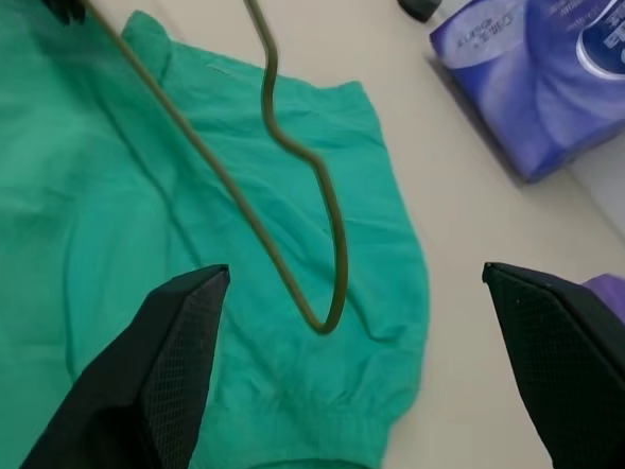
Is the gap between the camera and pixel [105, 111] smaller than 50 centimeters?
yes

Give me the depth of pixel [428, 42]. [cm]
Roughly 62.7 centimeters from the viewpoint.

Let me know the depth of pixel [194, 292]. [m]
Roughly 0.080 meters.

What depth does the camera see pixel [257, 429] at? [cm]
Estimated at 19.6 centimeters.

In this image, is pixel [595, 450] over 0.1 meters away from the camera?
no

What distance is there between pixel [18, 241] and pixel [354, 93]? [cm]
About 32.9 centimeters, straight-line.

